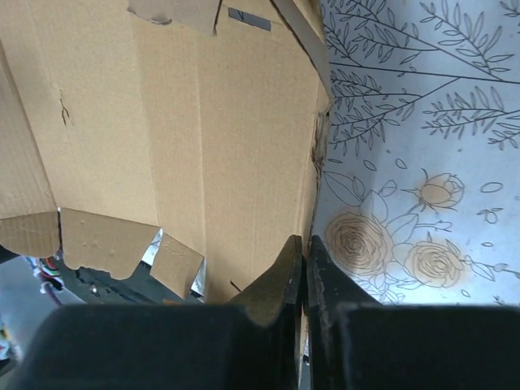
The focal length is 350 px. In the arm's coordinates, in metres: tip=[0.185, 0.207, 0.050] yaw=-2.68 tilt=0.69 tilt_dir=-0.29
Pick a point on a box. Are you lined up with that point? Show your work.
Box: pixel (145, 105)
Going straight down, the gripper lands at: (352, 201)
Offset right in the image ≈ -0.140 m
Offset up in the image ≈ 0.040 m
Image right, in the arm's axes = (cos(yaw), sin(yaw)) = (cos(-2.68), sin(-2.68)) = (-0.895, -0.445)
Image up, in the arm's axes = (-sin(yaw), cos(yaw)) = (0.445, -0.895)
Move = offset right · image right + offset up · image up = -0.140 · (-0.895, -0.445) + 0.040 · (0.445, -0.895) = (0.143, 0.027) m
Goal = tip + move = (0.185, 0.207) + (0.143, 0.027) = (0.328, 0.234) m
Distance to move = √(0.143² + 0.027²) = 0.146 m
Lined up (within 0.02 m)? 0.146 ≥ 0.02, so no
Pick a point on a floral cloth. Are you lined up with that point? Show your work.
Floral cloth: pixel (482, 210)
Going straight down, the gripper lands at: (352, 201)
Offset right in the image ≈ 0.062 m
Offset up in the image ≈ 0.010 m (measured parallel to the ground, though from here the point appears below the landing spot)
Image right, in the arm's axes = (cos(yaw), sin(yaw)) = (cos(-2.68), sin(-2.68)) = (-0.895, -0.445)
Image up, in the arm's axes = (-sin(yaw), cos(yaw)) = (0.445, -0.895)
Move = offset right · image right + offset up · image up = 0.062 · (-0.895, -0.445) + 0.010 · (0.445, -0.895) = (-0.051, -0.037) m
Goal = tip + move = (0.185, 0.207) + (-0.051, -0.037) = (0.134, 0.170) m
Distance to move = √((-0.051)² + (-0.037)²) = 0.063 m
Lined up (within 0.02 m)? 0.063 ≥ 0.02, so no
